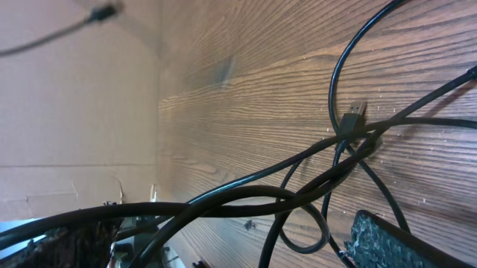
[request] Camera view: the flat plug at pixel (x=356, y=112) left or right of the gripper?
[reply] right
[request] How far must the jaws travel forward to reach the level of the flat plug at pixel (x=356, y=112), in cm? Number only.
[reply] 13.6
